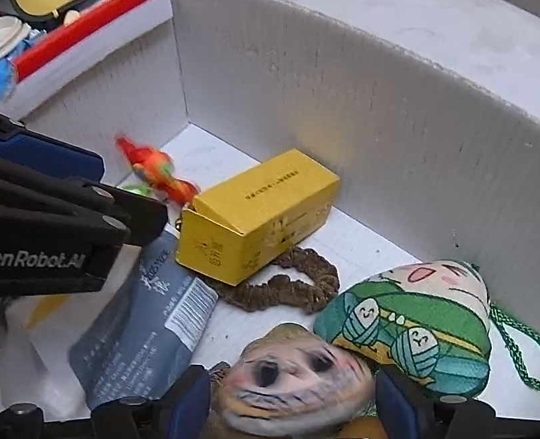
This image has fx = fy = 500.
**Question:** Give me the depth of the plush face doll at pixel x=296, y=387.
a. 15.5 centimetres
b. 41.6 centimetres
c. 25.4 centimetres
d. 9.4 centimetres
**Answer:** a.

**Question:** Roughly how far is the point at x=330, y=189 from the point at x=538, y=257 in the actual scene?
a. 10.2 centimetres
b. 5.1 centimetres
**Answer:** a.

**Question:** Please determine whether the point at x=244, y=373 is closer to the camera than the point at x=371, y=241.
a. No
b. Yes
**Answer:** b.

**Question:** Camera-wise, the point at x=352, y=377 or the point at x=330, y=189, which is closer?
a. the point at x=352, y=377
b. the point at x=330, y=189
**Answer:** a.

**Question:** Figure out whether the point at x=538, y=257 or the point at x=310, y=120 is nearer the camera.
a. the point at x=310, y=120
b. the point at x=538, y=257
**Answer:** b.

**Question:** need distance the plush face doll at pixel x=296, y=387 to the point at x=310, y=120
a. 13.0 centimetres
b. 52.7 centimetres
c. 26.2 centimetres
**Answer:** a.

